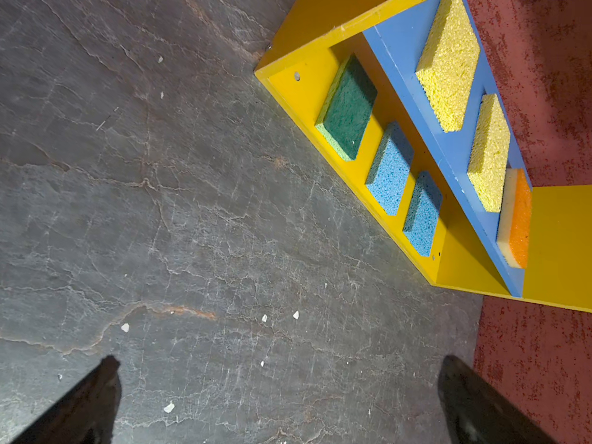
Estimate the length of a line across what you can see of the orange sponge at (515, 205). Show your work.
True size ≈ 12.8 cm
Endpoints: (511, 266), (518, 169)
Apparent size = √((518 - 511)² + (266 - 169)²) = 97 px
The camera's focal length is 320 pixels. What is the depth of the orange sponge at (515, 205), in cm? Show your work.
Depth = focal length × true size / apparent size = 320 × 12.8 / 97 = 42.2 cm
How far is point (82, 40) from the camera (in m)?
0.24
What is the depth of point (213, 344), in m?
0.31
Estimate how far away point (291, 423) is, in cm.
36.8
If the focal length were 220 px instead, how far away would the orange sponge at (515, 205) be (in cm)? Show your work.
Depth = focal length × true size / apparent size = 220 × 12.8 / 97 = 29.0 cm
